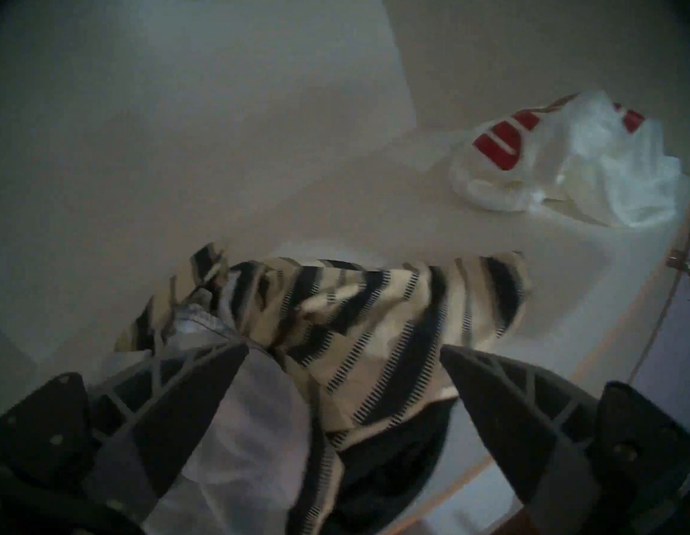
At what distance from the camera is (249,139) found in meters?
0.48

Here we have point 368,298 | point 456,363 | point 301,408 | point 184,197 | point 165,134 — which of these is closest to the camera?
point 456,363

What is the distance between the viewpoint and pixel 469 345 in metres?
0.16

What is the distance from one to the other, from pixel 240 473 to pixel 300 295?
101mm

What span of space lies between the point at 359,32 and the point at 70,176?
55.6 cm

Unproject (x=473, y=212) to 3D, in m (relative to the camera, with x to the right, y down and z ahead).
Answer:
(0.142, -0.061, 0.311)

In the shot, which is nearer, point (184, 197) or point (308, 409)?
point (308, 409)

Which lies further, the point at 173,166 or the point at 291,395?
the point at 173,166

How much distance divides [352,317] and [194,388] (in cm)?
10.1

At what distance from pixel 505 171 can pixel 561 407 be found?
0.26 meters

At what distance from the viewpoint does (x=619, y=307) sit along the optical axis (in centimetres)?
16.7

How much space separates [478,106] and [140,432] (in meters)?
0.57

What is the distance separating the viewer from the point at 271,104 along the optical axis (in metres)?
0.48

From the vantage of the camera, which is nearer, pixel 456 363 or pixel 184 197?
pixel 456 363

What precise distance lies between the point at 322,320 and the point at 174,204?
0.44m

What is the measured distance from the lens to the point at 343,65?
0.49 meters

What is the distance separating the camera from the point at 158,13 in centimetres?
33.9

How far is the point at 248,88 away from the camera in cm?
44.9

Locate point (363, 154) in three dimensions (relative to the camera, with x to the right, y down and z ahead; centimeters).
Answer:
(4.0, -23.4, 59.0)

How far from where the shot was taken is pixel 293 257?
382 millimetres

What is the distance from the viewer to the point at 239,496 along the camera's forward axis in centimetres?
10.5

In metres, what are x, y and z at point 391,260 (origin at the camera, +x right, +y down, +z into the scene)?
(0.049, -0.007, 0.301)

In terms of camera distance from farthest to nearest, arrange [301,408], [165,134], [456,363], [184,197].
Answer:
[184,197]
[165,134]
[301,408]
[456,363]
